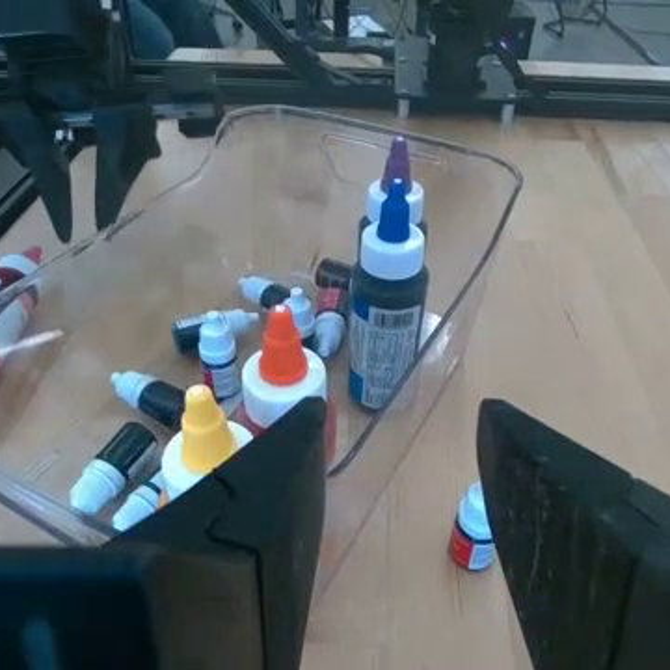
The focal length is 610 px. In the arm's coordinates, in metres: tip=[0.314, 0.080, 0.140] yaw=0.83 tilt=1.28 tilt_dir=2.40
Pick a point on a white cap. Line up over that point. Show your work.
White cap: pixel (99, 484)
Going straight down, the gripper lands: below the image
Error right in the image ≈ -0.115 m
Error up in the image ≈ 0.086 m
Image right, in the arm's axes = (cos(yaw), sin(yaw)) = (cos(0.83), sin(0.83)) = (0.675, 0.738)
Image up, in the arm's axes = (-sin(yaw), cos(yaw)) = (-0.738, 0.675)
Move = error right * image right + error up * image up = -0.115 * (0.675, 0.738) + 0.086 * (-0.738, 0.675) = (-0.141, -0.027) m
Goal = tip + move = (0.314, 0.080) + (-0.141, -0.027) = (0.173, 0.053) m
Length of the move = sqrt((-0.141)^2 + (-0.027)^2) = 0.144 m
Already lined up (within 0.02 m)? 0.144 >= 0.02, so no
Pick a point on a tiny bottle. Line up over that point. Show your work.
Tiny bottle: pixel (146, 391)
Going straight down, the gripper lands: below the image
Error right in the image ≈ -0.111 m
Error up in the image ≈ 0.144 m
Image right, in the arm's axes = (cos(yaw), sin(yaw)) = (cos(0.83), sin(0.83)) = (0.675, 0.738)
Image up, in the arm's axes = (-sin(yaw), cos(yaw)) = (-0.738, 0.675)
Move = error right * image right + error up * image up = -0.111 * (0.675, 0.738) + 0.144 * (-0.738, 0.675) = (-0.181, 0.015) m
Goal = tip + move = (0.314, 0.080) + (-0.181, 0.015) = (0.133, 0.095) m
Length of the move = sqrt((-0.181)^2 + 0.015^2) = 0.182 m
Already lined up (within 0.02 m)? 0.182 >= 0.02, so no
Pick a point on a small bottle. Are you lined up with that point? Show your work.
Small bottle: pixel (471, 542)
Going straight down, the gripper lands: below the image
Error right in the image ≈ 0.036 m
Error up in the image ≈ 0.061 m
Image right, in the arm's axes = (cos(yaw), sin(yaw)) = (cos(0.83), sin(0.83)) = (0.675, 0.738)
Image up, in the arm's axes = (-sin(yaw), cos(yaw)) = (-0.738, 0.675)
Move = error right * image right + error up * image up = 0.036 * (0.675, 0.738) + 0.061 * (-0.738, 0.675) = (-0.021, 0.068) m
Goal = tip + move = (0.314, 0.080) + (-0.021, 0.068) = (0.293, 0.148) m
Length of the move = sqrt((-0.021)^2 + 0.068^2) = 0.071 m
Lined up (within 0.02 m)? 0.071 >= 0.02, so no
